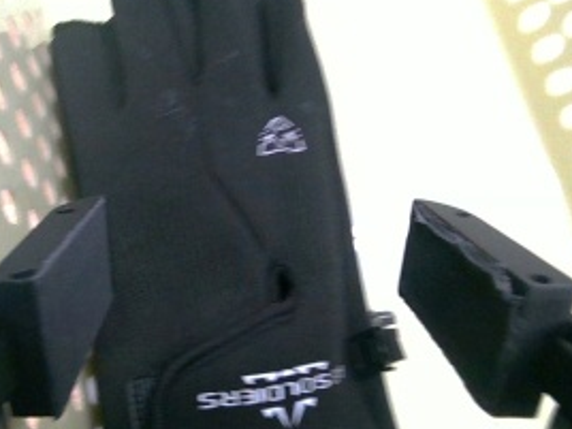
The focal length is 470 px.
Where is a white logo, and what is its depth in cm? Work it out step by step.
Position in the image: (280, 139)
Edge pixels: (259, 137), (302, 133)
Apparent span = sqrt((302 - 259)^2 + (137 - 133)^2) = 43 px
True span ≈ 1.5 cm
Distance = focal length * true span / apparent span = 470 * 1.5 / 43 = 16.4 cm
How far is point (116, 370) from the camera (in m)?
0.138
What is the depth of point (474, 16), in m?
0.209
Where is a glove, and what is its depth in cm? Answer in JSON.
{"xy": [242, 417], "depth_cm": 13.6}
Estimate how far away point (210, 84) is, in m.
0.167
